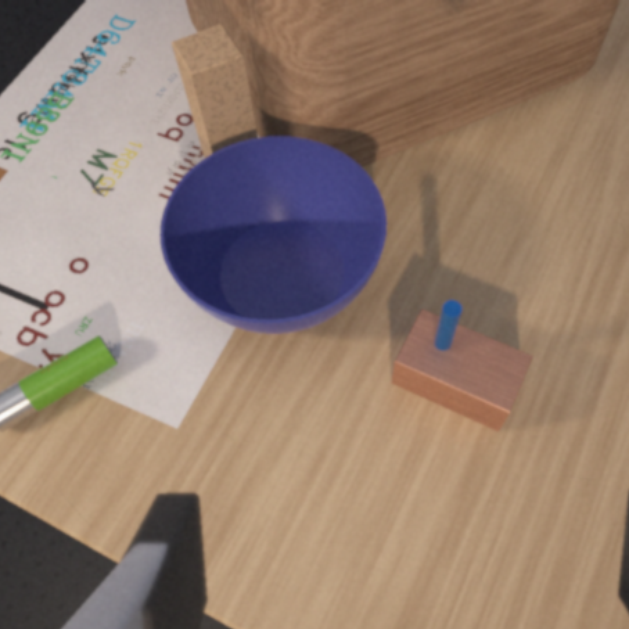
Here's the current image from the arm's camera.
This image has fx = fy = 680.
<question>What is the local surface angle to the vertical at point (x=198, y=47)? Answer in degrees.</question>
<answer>90</answer>
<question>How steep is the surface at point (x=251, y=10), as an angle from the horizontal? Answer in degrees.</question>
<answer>90</answer>
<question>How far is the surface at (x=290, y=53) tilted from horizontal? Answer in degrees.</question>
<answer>90</answer>
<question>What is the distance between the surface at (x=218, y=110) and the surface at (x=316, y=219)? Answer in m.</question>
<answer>0.081</answer>
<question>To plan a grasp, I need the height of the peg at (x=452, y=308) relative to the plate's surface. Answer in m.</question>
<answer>0.036</answer>
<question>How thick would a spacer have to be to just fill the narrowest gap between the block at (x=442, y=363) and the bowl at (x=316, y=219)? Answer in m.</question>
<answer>0.031</answer>
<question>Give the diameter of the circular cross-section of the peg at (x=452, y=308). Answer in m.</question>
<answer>0.009</answer>
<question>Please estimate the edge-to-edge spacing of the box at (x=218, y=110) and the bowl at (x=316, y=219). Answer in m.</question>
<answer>0.010</answer>
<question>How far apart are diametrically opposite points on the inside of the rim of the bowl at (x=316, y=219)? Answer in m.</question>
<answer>0.109</answer>
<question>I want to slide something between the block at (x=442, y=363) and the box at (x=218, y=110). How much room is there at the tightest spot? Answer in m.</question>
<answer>0.136</answer>
